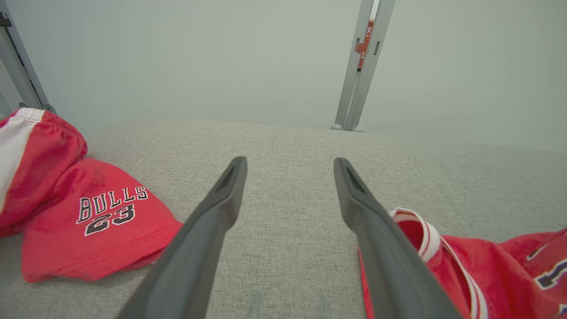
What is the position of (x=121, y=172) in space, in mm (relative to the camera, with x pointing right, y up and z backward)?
(-192, -24, -252)

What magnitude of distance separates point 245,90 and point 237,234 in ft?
1.78

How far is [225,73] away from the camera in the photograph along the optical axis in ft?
2.10

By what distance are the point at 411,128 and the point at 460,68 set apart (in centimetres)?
21.1

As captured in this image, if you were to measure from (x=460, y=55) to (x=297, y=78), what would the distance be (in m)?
0.45

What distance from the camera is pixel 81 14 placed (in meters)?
0.56

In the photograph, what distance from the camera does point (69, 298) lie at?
0.490 feet

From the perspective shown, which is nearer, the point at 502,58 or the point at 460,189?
the point at 460,189

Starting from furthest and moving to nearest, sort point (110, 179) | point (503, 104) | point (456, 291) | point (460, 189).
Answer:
point (503, 104), point (460, 189), point (110, 179), point (456, 291)

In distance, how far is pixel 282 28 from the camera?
57.2 cm

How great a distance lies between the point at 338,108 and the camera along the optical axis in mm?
689

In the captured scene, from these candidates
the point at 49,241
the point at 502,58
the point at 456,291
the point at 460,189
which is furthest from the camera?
the point at 502,58

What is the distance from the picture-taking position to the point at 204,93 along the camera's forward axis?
0.68m

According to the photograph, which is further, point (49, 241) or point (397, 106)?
point (397, 106)

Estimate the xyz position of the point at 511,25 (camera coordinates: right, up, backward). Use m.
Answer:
(0.600, 0.332, -0.527)

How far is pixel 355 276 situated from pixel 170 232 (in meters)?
0.16

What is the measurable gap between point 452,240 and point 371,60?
1.799 ft

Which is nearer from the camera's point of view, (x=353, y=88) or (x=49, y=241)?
(x=49, y=241)

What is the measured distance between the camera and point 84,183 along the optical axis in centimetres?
20.9

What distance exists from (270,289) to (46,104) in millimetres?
1001

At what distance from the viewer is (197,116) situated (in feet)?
2.35

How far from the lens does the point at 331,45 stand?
590 mm

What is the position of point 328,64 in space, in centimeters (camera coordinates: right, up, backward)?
(13.3, 25.0, -61.7)
